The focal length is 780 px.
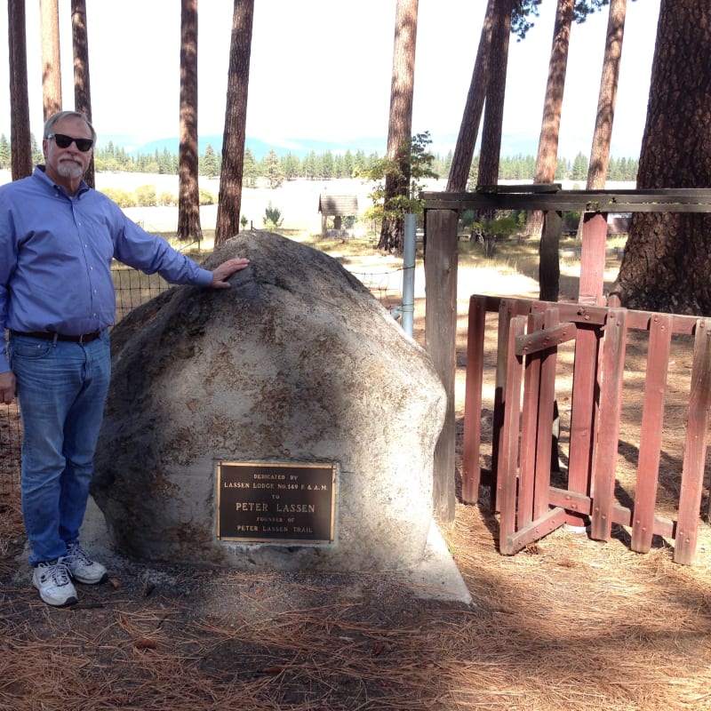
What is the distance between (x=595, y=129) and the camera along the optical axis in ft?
83.2

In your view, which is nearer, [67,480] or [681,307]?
[67,480]

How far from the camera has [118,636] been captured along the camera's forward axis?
3.28 metres

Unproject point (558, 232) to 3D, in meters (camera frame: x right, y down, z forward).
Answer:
(1.21, -0.73, 4.64)

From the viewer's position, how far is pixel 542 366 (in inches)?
165

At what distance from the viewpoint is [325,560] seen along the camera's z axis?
3781 mm

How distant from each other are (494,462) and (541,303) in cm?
104

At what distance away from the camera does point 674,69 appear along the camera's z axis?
9172mm

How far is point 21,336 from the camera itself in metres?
3.22

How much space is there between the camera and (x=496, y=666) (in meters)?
3.15

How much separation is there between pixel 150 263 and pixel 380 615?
1917mm

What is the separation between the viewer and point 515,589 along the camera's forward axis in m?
3.83

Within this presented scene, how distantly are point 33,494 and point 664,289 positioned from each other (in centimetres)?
812

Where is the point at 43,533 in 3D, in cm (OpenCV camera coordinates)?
(-139, 80, 349)

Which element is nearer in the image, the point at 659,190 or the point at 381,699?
the point at 381,699

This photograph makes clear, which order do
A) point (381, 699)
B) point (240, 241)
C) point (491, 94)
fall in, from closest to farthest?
point (381, 699) → point (240, 241) → point (491, 94)

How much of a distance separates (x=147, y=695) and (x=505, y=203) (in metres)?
2.95

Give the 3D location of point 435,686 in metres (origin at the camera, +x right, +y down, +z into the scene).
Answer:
(0.31, 1.28, 3.01)

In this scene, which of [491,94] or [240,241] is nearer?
[240,241]

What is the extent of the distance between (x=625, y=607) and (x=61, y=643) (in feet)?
8.26

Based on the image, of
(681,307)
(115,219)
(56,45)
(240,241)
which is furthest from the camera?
(56,45)

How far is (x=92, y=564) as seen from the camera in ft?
12.1

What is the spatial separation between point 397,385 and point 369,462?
0.39m
